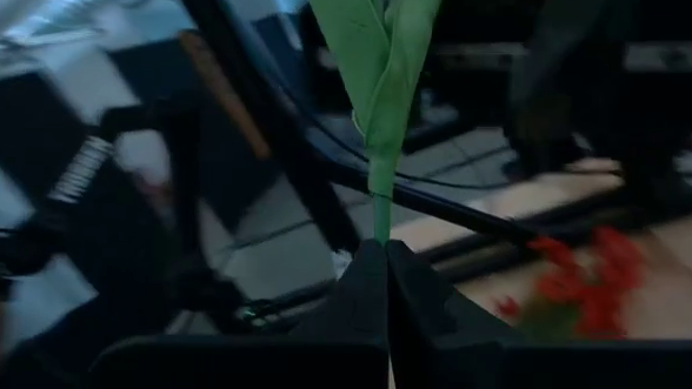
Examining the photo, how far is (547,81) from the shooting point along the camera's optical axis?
14.8 cm

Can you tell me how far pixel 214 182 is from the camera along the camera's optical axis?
312.4cm

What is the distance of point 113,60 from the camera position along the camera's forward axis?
273.0 cm

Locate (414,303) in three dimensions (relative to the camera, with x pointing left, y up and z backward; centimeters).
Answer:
(-1.3, -2.0, -7.1)

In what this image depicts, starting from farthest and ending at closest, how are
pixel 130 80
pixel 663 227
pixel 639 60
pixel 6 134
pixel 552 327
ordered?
pixel 130 80 → pixel 6 134 → pixel 663 227 → pixel 552 327 → pixel 639 60

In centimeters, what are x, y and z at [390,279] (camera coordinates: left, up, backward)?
(-1.0, -1.9, -8.5)

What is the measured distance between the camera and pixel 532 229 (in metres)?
0.448

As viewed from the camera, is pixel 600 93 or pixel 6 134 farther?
pixel 6 134

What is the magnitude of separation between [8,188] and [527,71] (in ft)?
8.219

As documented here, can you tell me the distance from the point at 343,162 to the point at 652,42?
1.068 feet

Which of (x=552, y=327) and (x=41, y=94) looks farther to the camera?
(x=41, y=94)

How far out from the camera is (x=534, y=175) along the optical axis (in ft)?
1.994

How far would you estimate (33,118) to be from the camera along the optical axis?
2.041 meters

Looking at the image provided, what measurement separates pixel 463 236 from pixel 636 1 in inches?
17.12

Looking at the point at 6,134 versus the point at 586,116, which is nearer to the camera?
the point at 586,116

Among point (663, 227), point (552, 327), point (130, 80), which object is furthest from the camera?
point (130, 80)

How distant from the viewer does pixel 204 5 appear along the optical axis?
1.212ft

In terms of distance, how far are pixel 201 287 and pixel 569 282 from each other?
0.473m

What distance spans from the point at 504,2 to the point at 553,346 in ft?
0.530

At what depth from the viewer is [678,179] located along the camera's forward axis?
42.6cm

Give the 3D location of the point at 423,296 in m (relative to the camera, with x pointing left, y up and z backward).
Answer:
(-0.015, -0.019, -0.073)

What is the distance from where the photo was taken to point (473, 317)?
64 millimetres

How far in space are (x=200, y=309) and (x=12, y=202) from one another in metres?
2.004
